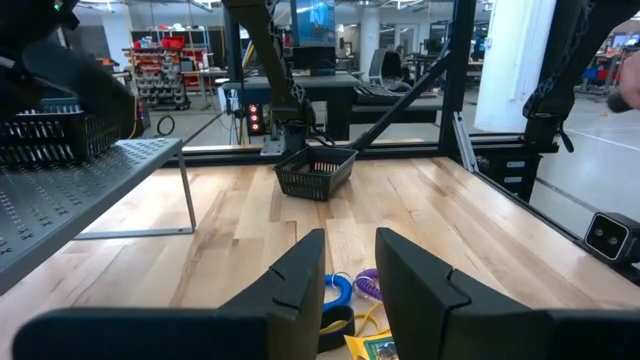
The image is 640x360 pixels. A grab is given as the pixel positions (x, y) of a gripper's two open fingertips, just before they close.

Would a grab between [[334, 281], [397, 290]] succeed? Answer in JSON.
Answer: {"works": true}

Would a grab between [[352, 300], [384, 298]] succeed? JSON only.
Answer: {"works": false, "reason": "slips"}

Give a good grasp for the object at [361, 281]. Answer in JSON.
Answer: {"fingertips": [[344, 286], [383, 286]]}

